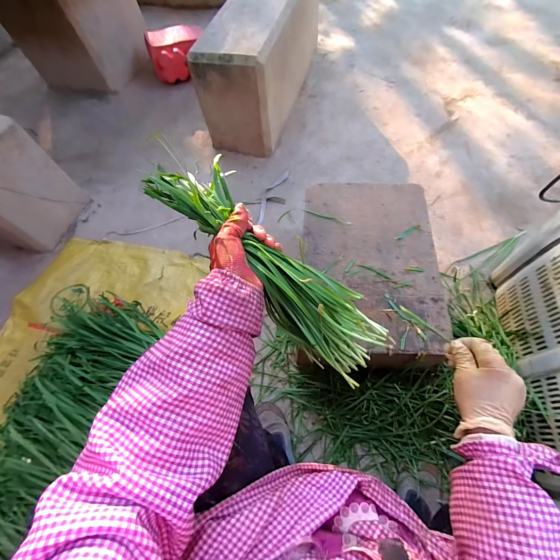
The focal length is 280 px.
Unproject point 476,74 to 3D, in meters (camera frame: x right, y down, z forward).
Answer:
(0.824, -0.859, 1.161)

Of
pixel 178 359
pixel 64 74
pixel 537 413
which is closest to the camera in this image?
pixel 178 359

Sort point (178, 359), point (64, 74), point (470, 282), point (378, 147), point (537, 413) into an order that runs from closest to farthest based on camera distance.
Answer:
point (178, 359)
point (537, 413)
point (470, 282)
point (378, 147)
point (64, 74)

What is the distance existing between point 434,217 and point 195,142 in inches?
35.53

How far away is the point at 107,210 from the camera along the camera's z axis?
3.110 feet

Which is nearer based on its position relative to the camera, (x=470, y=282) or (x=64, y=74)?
(x=470, y=282)

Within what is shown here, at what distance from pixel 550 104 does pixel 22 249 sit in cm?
191.0

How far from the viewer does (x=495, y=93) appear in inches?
43.49

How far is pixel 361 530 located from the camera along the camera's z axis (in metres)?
0.33

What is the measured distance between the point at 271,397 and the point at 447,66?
1499mm

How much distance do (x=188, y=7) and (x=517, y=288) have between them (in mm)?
1942

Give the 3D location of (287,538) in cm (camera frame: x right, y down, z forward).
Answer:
(0.8, 28.6, 30.6)

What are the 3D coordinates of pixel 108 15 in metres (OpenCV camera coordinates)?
(-0.637, -0.984, 1.032)

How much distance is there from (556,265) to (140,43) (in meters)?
1.62

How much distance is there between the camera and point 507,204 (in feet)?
2.89

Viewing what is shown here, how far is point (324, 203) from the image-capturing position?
67.4 centimetres

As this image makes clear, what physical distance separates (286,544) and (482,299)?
2.401ft

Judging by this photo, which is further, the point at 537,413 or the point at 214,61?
the point at 214,61

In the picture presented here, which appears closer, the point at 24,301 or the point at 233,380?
the point at 233,380

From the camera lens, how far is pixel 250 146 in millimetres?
1000

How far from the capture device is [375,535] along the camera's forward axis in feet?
1.05

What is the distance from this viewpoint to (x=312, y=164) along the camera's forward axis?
1.01 metres

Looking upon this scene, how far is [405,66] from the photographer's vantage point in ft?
3.95
